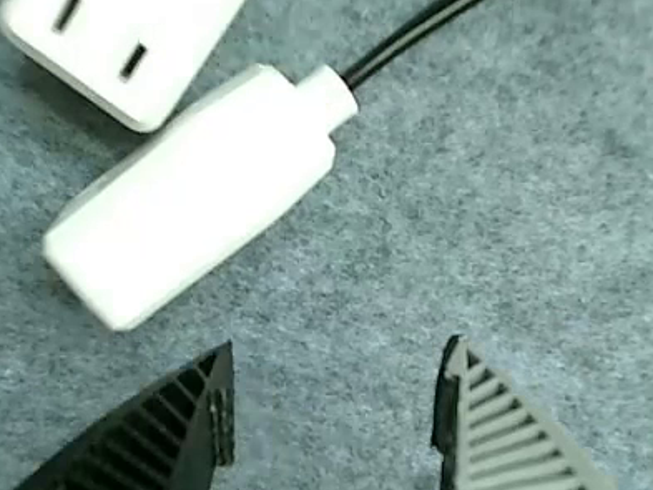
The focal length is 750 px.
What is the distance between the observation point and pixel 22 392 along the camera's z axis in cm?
16.4

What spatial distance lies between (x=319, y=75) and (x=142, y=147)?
0.111ft

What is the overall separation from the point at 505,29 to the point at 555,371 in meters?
0.074

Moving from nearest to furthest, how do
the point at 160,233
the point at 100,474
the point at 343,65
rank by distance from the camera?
the point at 100,474, the point at 160,233, the point at 343,65

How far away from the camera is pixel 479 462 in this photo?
0.098 metres

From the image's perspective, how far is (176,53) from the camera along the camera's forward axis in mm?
116

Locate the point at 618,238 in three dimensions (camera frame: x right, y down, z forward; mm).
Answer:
(58, -1, 154)

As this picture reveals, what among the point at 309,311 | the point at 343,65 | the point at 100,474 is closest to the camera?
the point at 100,474

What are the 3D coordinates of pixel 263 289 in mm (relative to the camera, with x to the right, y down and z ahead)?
(-13, 9, 156)

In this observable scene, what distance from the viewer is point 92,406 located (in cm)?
16.6

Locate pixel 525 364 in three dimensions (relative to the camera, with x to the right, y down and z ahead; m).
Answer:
(0.043, 0.026, 0.165)

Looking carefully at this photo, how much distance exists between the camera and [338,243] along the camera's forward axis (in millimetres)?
152

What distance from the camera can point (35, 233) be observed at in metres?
0.149

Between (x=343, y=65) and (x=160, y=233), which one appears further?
(x=343, y=65)

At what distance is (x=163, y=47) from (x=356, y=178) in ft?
0.157

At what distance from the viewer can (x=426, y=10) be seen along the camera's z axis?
133 mm

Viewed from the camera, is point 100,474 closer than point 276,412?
Yes

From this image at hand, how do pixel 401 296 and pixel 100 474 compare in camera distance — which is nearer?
pixel 100 474

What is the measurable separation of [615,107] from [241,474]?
0.112 m

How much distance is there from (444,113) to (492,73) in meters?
0.011

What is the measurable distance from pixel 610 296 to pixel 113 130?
106 mm

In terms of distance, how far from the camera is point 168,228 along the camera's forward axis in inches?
4.63

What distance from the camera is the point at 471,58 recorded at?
0.456ft
